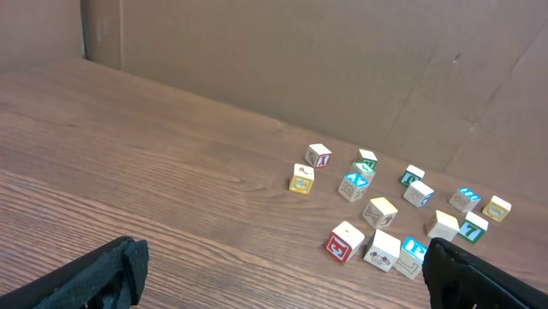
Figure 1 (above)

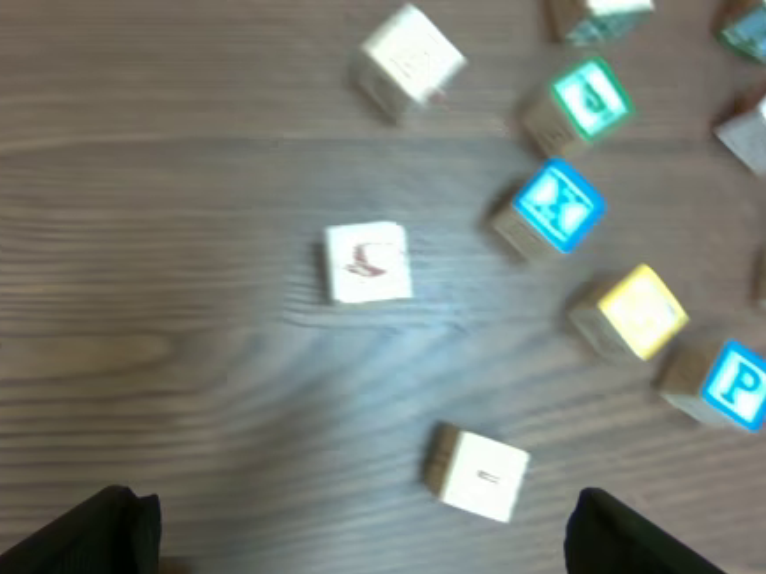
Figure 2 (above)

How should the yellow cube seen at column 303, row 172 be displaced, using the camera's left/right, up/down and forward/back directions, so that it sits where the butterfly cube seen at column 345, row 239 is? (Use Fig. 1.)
3.6 cm right, 6.9 cm down and 10.2 cm back.

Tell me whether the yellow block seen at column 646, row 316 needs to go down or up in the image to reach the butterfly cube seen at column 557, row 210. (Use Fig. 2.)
Up.

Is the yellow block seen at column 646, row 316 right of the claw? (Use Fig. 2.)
Yes.

